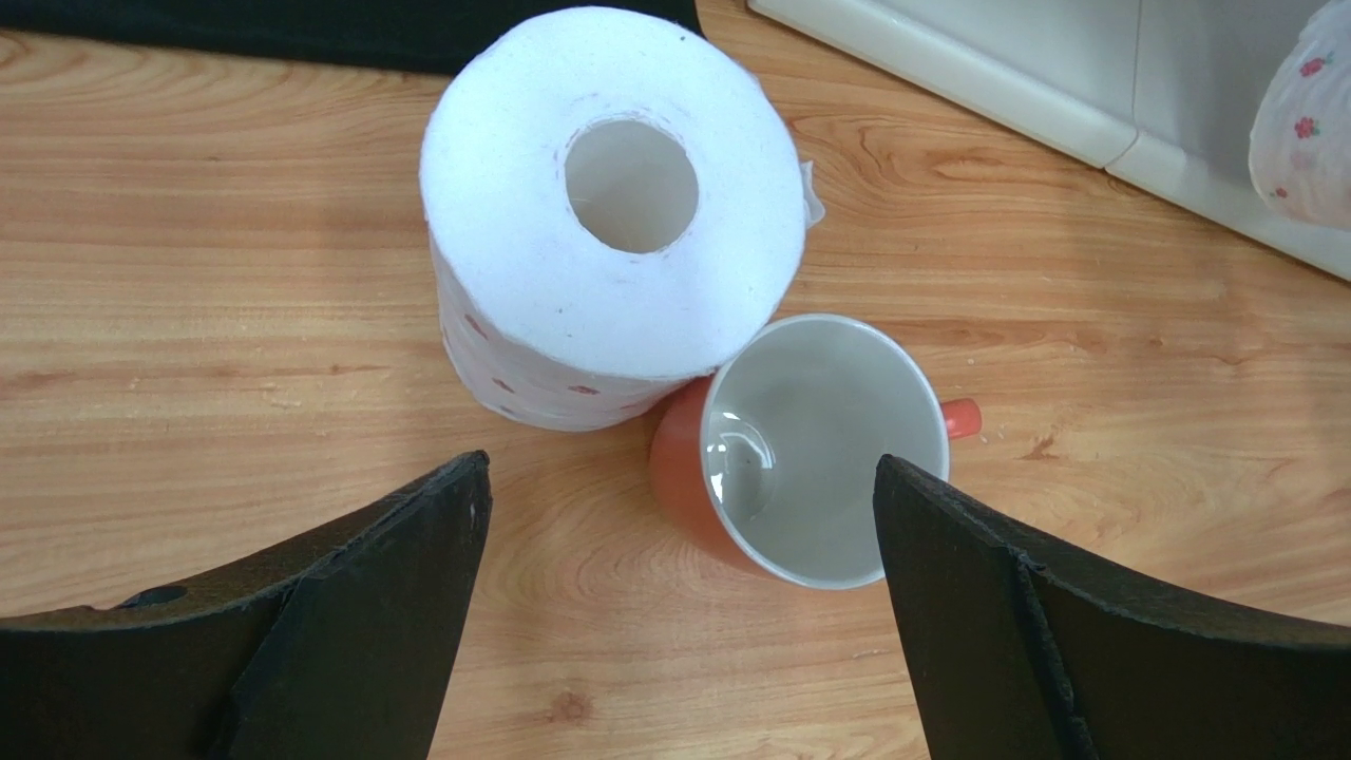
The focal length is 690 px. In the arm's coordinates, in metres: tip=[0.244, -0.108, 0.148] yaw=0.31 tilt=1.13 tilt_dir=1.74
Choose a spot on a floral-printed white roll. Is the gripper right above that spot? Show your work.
Floral-printed white roll: pixel (1301, 128)
Where the gripper would land: (583, 510)
Gap right in the picture ≈ 0.294 m
Gap up in the picture ≈ 0.167 m
Picture right, in the arm's axes = (cos(yaw), sin(yaw)) = (cos(0.31), sin(0.31)) = (0.952, 0.305)
Picture up, in the arm's axes = (-sin(yaw), cos(yaw)) = (-0.305, 0.952)
Move = gap right · picture right + gap up · picture up = 0.294 · (0.952, 0.305) + 0.167 · (-0.305, 0.952) = (0.229, 0.249) m
Goal = tip + move = (0.244, -0.108) + (0.229, 0.249) = (0.473, 0.141) m
Distance to move = √(0.229² + 0.249²) = 0.338 m
Lined up (within 0.02 m)? 0.338 ≥ 0.02, so no
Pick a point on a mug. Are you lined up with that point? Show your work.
Mug: pixel (781, 429)
Where the gripper would land: (583, 510)
Gap right in the picture ≈ 0.078 m
Gap up in the picture ≈ 0.034 m
Picture right, in the arm's axes = (cos(yaw), sin(yaw)) = (cos(0.31), sin(0.31)) = (0.952, 0.305)
Picture up, in the arm's axes = (-sin(yaw), cos(yaw)) = (-0.305, 0.952)
Move = gap right · picture right + gap up · picture up = 0.078 · (0.952, 0.305) + 0.034 · (-0.305, 0.952) = (0.064, 0.056) m
Goal = tip + move = (0.244, -0.108) + (0.064, 0.056) = (0.308, -0.052) m
Distance to move = √(0.064² + 0.056²) = 0.085 m
Lined up (within 0.02 m)? 0.085 ≥ 0.02, so no
